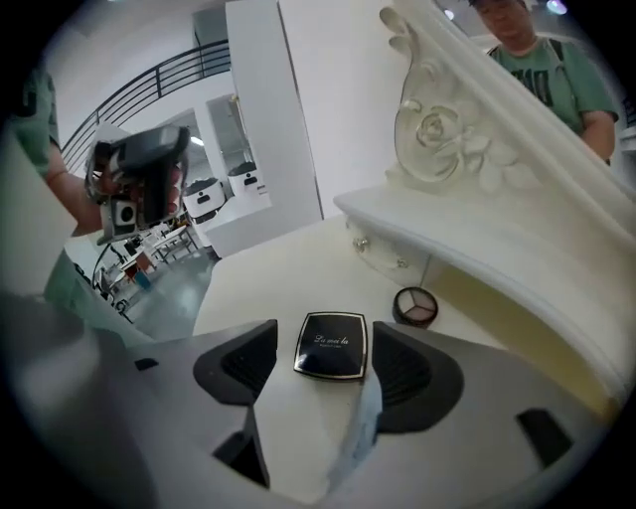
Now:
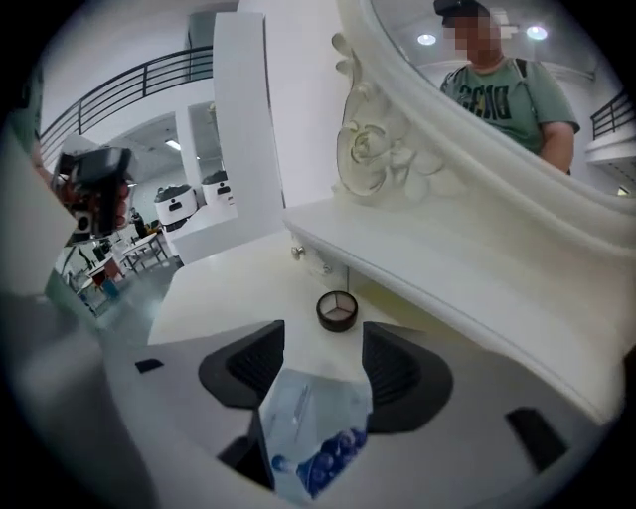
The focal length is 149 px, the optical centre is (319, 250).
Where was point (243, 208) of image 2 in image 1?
[278, 197]
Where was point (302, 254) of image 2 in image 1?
[366, 247]
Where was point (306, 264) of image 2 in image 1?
[371, 257]
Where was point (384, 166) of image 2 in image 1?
[455, 152]
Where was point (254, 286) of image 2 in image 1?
[312, 281]
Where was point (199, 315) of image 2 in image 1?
[251, 315]
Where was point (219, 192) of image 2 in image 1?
[245, 183]
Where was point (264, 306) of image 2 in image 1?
[329, 304]
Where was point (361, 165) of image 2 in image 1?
[428, 149]
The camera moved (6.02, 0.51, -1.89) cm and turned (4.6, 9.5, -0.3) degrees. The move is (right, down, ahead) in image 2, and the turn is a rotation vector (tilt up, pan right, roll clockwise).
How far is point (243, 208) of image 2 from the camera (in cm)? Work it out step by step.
Same point in image 1: (278, 197)
Lens distortion: small
Corrected for the turn = (278, 197) rotated by (-4.6, -9.5, 0.3) degrees = (252, 207)
Disparity in x = 252 - 243 = 9 px, too small to triangulate
Depth by eye ~ 68.3 cm
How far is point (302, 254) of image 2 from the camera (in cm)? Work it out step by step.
Same point in image 1: (366, 247)
Lens distortion: small
Corrected for the turn = (366, 247) rotated by (-4.6, -9.5, 0.3) degrees = (340, 259)
Disparity in x = 340 - 302 = 38 px
Pixels from centre = 340 - 319 = 21 px
Depth = (focal length * move right - pixels from centre * move ahead) / disparity = (149 * 6.02 - 21 * (-1.89)) / 38 = (896.98 - (-39.69)) / 38 = 936.67 / 38 = 24.6 cm
